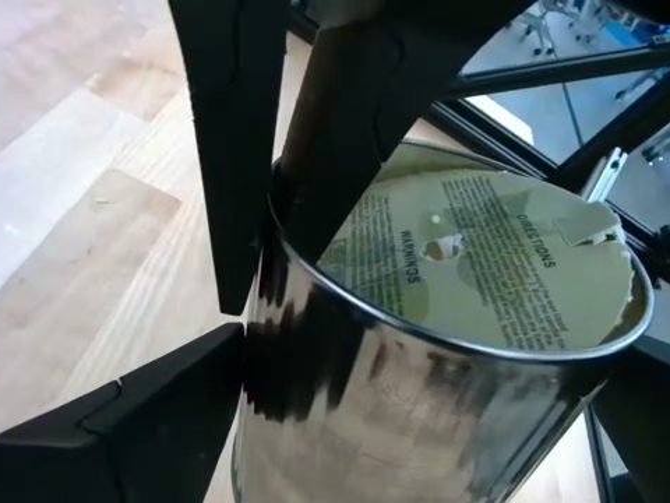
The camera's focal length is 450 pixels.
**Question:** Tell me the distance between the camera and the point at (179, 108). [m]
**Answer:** 0.349

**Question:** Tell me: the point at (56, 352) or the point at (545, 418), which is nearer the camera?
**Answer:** point at (545, 418)

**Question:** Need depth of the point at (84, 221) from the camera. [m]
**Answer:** 0.264

